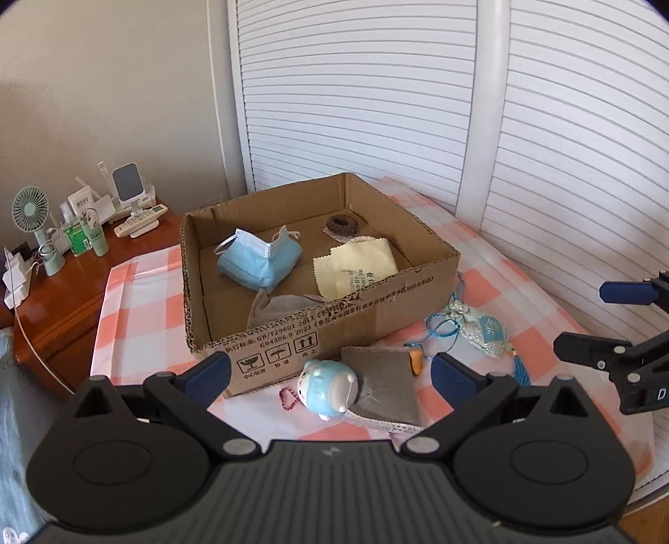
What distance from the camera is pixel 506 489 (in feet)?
0.124

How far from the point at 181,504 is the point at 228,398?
0.767ft

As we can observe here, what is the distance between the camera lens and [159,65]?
0.623 metres

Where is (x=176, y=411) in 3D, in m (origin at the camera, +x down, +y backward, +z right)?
(0.034, -0.069, -0.040)

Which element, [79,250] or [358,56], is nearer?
[358,56]

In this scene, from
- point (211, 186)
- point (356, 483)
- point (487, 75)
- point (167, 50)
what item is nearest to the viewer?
point (356, 483)

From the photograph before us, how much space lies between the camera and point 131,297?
357 mm

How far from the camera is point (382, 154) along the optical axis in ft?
1.930

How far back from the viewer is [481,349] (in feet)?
0.932

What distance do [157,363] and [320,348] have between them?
0.176m

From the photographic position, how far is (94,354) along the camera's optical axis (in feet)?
0.950

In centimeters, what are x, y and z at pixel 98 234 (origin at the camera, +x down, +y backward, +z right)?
(-9.4, -51.0, -48.3)

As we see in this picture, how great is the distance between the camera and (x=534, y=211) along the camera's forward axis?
38.8 cm

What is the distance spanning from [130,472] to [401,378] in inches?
9.44

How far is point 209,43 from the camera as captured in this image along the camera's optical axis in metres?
0.680

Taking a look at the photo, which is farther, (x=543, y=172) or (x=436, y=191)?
(x=436, y=191)

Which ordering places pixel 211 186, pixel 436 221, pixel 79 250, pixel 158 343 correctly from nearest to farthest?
pixel 158 343 < pixel 436 221 < pixel 79 250 < pixel 211 186

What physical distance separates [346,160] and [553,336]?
21.66 inches

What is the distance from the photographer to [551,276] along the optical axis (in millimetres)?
413

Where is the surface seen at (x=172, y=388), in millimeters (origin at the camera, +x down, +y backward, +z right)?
(32, -80, -47)

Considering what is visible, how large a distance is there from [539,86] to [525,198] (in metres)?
0.172

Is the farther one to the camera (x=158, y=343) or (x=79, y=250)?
(x=79, y=250)

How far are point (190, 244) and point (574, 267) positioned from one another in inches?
21.63
